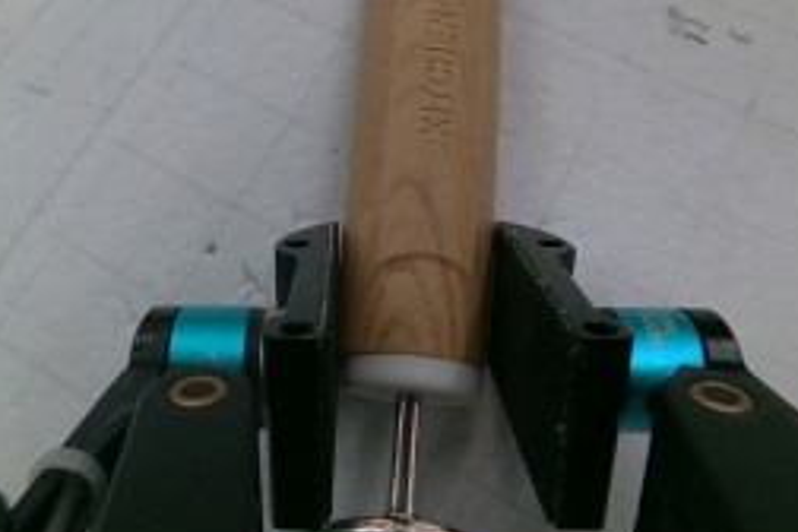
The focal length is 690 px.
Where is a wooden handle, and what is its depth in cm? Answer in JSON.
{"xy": [422, 140], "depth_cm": 9.0}
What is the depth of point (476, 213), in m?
0.089
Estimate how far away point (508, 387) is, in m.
0.087
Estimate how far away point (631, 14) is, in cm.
12.8
